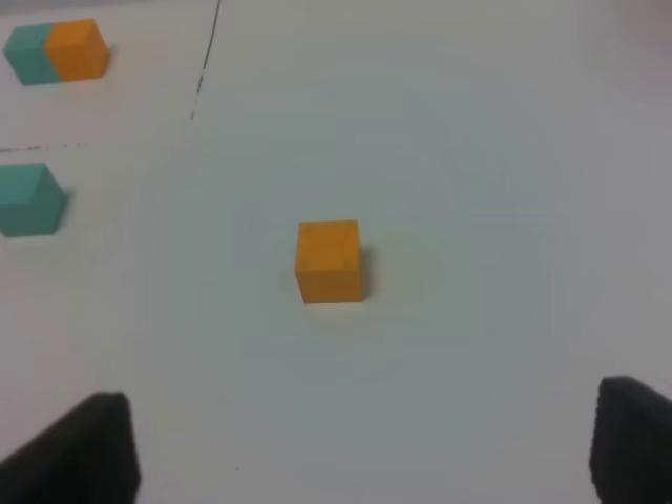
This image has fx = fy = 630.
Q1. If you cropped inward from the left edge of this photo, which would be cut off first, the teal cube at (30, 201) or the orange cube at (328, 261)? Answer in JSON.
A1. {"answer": "the teal cube"}

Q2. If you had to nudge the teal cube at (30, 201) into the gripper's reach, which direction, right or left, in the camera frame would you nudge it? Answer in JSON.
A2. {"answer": "right"}

